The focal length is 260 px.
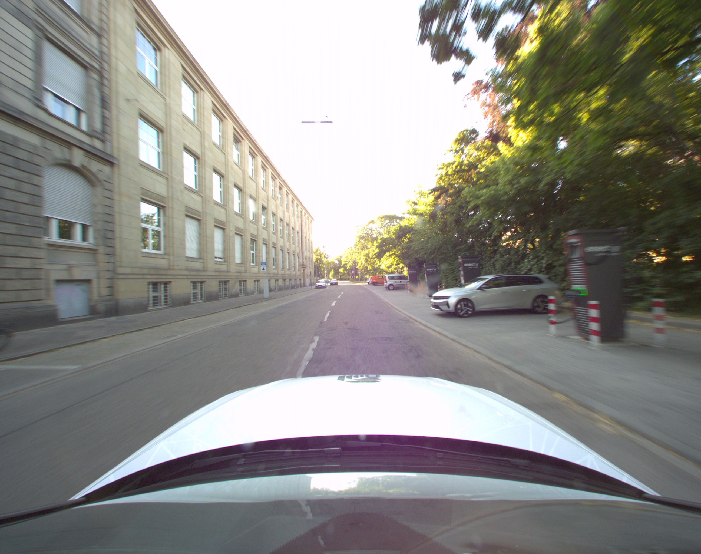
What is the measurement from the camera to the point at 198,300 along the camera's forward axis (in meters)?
17.3

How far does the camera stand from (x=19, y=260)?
829 centimetres

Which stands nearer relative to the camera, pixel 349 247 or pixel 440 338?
pixel 440 338

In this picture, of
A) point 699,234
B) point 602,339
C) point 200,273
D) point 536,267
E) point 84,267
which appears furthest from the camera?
point 200,273

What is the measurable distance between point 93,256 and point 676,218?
65.8 ft

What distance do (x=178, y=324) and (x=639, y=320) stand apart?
15.1 metres

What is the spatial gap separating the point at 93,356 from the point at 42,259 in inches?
235

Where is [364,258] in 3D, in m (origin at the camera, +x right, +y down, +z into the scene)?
(2.47, -4.31, 67.29)

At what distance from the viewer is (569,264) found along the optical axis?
19.2 feet

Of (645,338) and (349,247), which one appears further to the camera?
(349,247)

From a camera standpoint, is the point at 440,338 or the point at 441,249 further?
the point at 441,249

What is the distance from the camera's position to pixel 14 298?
8160 millimetres

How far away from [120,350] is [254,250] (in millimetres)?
22301

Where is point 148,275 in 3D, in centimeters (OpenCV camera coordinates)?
(-1032, 2, 1306)

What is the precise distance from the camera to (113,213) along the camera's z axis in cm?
1153

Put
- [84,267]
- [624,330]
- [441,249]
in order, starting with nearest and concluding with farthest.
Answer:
1. [624,330]
2. [84,267]
3. [441,249]

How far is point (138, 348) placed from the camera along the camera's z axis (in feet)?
21.9

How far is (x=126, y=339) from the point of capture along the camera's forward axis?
25.4 ft

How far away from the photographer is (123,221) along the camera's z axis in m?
11.9

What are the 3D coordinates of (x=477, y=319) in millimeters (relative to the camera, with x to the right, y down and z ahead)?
(4148, 1464, 8907)

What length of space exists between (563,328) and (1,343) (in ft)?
43.8

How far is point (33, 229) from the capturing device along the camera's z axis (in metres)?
8.72

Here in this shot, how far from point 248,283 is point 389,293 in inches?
527
